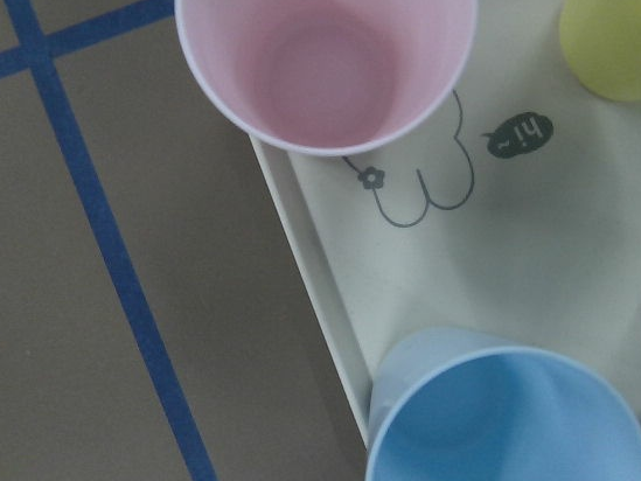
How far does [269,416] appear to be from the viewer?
8.67 inches

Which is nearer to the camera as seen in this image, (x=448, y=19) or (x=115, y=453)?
(x=448, y=19)

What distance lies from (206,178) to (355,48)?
0.08 meters

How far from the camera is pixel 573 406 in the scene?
0.17 metres

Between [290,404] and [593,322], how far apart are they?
5.06 inches

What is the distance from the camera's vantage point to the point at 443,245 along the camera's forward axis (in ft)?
0.71

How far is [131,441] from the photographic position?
22.1 centimetres

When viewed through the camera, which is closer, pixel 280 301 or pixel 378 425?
pixel 378 425

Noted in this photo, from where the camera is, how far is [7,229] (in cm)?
21.8

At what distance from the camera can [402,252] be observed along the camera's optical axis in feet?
0.71

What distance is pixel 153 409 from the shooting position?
0.723 ft

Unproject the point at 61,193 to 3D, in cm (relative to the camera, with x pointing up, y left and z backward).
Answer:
(1.9, 10.2, -21.8)

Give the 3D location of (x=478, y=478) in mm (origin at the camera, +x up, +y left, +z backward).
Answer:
(-87, -58, -195)

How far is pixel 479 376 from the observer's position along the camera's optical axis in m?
0.22

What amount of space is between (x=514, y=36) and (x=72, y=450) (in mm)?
243

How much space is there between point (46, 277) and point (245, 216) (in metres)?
0.08

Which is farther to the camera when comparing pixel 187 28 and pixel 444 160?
pixel 444 160

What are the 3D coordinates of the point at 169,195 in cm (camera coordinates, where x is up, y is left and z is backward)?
(1.8, 6.0, -21.9)

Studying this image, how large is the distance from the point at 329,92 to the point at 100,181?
3.83 inches

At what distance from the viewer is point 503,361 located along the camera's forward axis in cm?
21.0

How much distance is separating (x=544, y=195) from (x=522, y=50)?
0.06 m
